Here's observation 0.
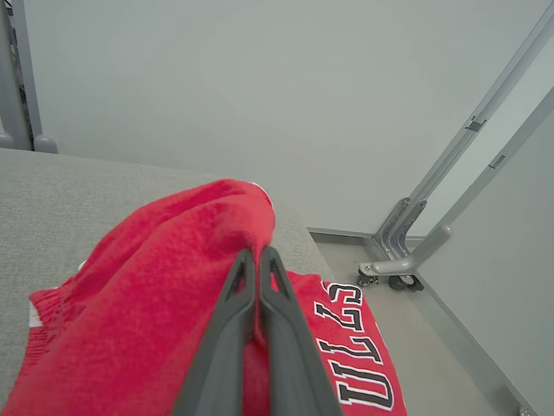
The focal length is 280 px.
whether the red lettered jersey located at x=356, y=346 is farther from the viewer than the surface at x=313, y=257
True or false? False.
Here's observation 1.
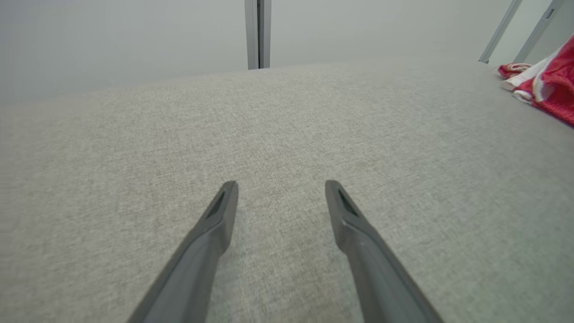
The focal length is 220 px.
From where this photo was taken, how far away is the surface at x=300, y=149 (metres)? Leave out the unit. 0.159
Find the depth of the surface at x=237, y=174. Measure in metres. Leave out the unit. 0.138
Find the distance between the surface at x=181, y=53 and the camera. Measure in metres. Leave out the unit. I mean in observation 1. 0.485
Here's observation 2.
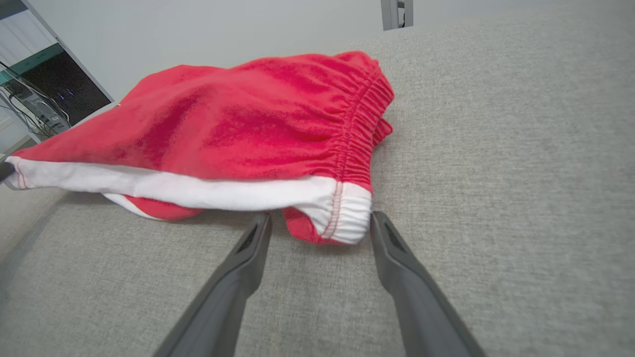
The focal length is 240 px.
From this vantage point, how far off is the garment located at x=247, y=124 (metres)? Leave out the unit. 0.112
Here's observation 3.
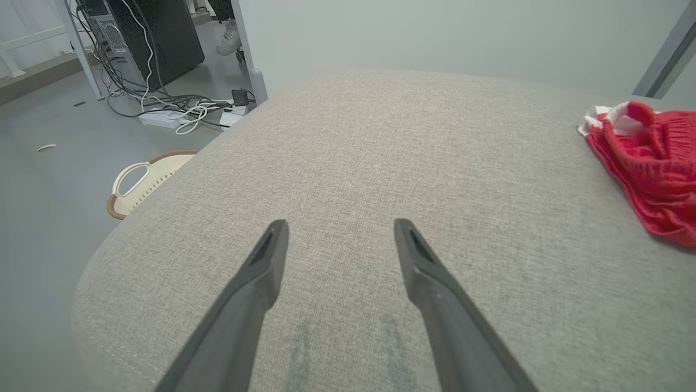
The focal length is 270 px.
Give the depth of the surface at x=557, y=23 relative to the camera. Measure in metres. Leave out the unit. 0.517
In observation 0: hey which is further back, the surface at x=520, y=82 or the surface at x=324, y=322 surface at x=520, y=82
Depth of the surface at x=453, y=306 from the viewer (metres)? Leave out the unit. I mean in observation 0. 0.774
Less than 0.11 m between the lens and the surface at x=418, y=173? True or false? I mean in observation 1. False.
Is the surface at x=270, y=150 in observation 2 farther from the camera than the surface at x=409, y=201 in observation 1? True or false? False.
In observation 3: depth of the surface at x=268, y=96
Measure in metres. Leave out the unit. 0.859
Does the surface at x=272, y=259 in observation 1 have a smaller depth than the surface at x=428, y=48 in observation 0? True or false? True.
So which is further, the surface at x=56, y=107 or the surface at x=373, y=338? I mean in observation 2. surface at x=56, y=107
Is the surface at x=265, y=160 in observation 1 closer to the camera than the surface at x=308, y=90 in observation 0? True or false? True.
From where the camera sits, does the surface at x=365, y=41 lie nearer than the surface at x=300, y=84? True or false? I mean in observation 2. False.
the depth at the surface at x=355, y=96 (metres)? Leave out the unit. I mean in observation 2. 0.112
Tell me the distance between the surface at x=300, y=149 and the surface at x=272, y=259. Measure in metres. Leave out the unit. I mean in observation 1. 0.082
